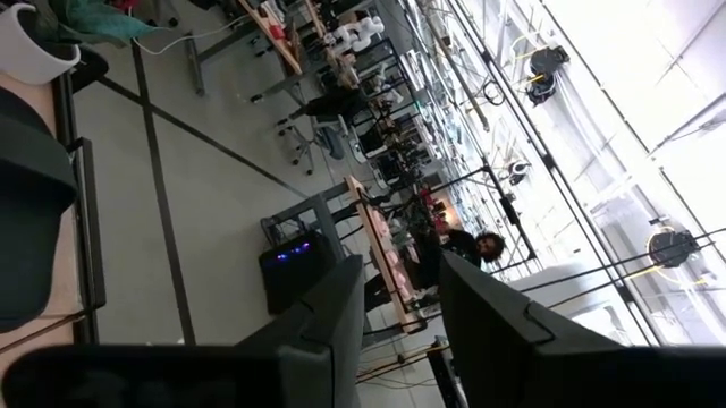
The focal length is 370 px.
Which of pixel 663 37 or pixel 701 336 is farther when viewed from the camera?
pixel 701 336

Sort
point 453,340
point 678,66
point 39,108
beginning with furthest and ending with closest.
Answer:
1. point 678,66
2. point 39,108
3. point 453,340

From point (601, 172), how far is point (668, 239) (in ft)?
2.68

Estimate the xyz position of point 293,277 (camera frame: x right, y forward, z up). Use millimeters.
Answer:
(-493, 2541, -492)

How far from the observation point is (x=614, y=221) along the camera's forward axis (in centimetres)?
366.7

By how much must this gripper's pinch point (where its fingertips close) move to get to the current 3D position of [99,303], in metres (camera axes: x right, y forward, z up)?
(-0.276, 0.255, -0.079)

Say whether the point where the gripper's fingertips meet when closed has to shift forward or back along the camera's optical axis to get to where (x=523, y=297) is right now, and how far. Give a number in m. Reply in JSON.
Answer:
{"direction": "back", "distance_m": 0.033}

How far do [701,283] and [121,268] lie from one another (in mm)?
4226

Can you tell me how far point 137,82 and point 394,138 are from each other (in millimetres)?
2751

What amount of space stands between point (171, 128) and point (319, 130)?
204.2 cm

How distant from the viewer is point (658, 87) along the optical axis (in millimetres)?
2710

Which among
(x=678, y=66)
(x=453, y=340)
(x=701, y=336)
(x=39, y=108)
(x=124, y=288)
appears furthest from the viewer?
(x=701, y=336)

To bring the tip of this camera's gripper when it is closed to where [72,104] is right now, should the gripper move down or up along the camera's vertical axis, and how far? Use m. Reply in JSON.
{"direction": "up", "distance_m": 0.184}

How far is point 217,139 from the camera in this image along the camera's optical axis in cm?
276.1

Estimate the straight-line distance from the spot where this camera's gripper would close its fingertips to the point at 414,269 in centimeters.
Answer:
294.1

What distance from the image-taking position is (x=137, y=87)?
216.8cm

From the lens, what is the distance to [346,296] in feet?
0.25

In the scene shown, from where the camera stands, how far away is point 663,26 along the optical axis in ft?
8.16

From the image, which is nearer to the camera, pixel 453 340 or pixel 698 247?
pixel 453 340

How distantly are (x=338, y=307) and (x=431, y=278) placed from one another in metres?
3.01

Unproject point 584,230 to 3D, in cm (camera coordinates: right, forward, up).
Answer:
(198.1, 327.7, -22.1)

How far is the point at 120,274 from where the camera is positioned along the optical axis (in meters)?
1.56

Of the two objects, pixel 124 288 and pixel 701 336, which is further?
pixel 701 336

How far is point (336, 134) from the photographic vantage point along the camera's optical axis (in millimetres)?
4275

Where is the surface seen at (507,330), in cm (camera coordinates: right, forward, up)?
(2.5, 6.5, -2.2)

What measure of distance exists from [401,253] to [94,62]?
2.47m

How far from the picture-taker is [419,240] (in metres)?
2.97
